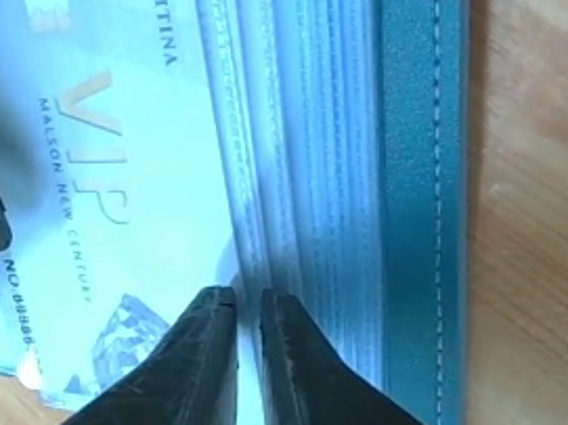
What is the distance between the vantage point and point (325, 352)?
4.37 inches

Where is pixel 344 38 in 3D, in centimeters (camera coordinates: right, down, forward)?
(0.9, -2.5, 12.9)

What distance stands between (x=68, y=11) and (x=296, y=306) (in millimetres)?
60

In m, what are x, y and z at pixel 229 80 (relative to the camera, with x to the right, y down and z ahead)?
(-0.008, -0.020, 0.136)

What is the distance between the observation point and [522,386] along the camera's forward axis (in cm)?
14.4

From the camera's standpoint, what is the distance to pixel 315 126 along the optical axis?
13.5 cm

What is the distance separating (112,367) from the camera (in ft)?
0.548

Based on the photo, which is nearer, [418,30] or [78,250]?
[418,30]

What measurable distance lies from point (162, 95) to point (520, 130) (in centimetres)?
5.5

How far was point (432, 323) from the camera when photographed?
0.143 m

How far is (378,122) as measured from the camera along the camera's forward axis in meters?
0.133

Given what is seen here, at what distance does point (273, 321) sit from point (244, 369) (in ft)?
0.084

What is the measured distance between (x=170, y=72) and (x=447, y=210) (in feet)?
0.155

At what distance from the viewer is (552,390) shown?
0.465ft

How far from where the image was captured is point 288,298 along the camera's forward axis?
0.442ft

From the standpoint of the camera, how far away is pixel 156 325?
0.158 meters

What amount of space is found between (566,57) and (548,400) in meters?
0.054

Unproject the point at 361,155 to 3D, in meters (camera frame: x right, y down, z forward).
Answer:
(0.011, -0.008, 0.135)

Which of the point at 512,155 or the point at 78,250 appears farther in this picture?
the point at 78,250

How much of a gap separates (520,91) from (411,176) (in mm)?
20
